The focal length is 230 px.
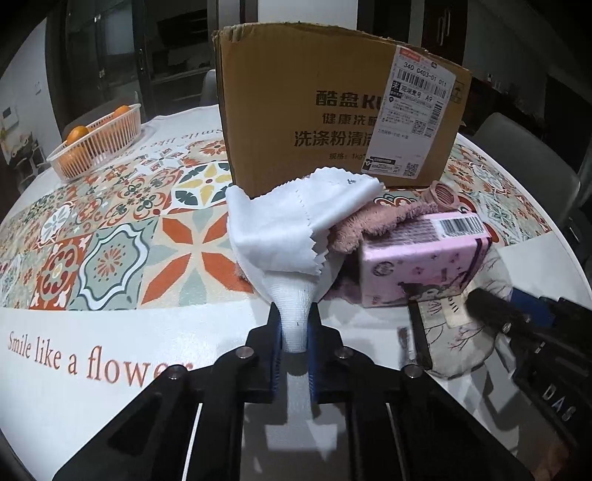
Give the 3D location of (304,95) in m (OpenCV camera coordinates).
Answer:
(0.008, -0.111, 0.134)

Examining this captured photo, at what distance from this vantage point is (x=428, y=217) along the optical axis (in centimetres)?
10.2

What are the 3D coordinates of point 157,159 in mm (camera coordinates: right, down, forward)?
(-203, -138, 278)

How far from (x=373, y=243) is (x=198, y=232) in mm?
139

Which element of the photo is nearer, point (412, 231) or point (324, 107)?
point (412, 231)

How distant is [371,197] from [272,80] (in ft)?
0.348

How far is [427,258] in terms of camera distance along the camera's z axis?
0.311 feet

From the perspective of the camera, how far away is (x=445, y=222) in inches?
3.86

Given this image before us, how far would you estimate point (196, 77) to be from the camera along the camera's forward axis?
2.201 meters

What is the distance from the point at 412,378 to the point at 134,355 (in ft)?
0.493

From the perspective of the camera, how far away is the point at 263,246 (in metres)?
0.098

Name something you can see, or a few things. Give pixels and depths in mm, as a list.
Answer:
- tall cardboard box (315, 111): 145 mm
- white zigzag-edged cloth (296, 222): 98 mm
- pink fuzzy cloth (377, 222): 95 mm
- white textured towel (292, 292): 110 mm

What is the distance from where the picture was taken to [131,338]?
11.4 cm

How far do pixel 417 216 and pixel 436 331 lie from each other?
70 millimetres

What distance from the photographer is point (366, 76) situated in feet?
0.410

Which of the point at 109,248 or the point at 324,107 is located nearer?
the point at 324,107

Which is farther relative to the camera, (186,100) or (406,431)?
(186,100)

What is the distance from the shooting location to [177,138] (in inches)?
13.08
